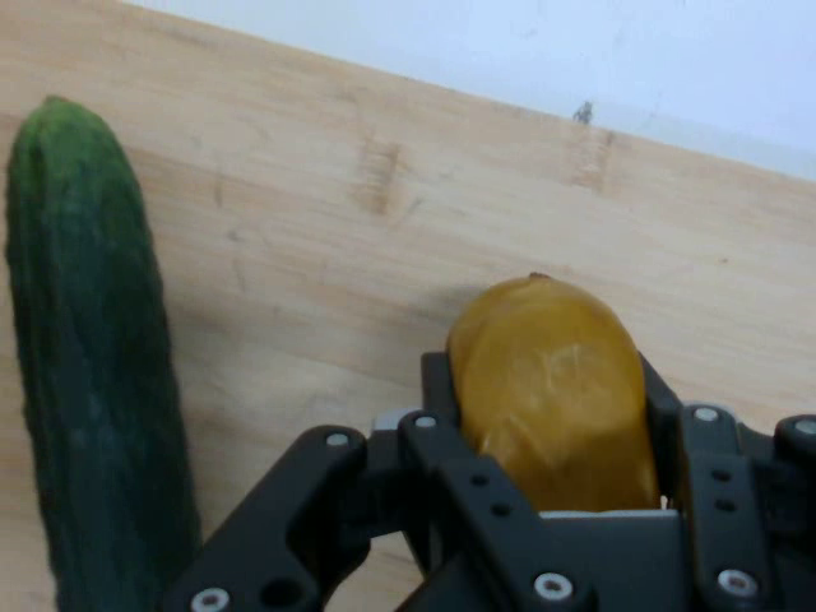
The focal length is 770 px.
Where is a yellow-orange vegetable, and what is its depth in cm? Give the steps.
Position in the image: (550, 381)
Opposite edges: (460, 409), (643, 384)
Span in the image = √((643 - 460)² + (409 - 384)²) = 185 px
Actual span ≈ 3.9 cm
Distance from the camera = focal length · actual span / span in the image = 770 · 3.9 / 185 = 16.2 cm
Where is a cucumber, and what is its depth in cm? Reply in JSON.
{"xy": [91, 346], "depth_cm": 18.5}
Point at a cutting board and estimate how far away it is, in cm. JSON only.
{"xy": [383, 193], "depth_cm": 21.0}
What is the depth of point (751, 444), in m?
0.144
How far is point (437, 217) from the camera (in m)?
0.209
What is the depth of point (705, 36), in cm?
21.9
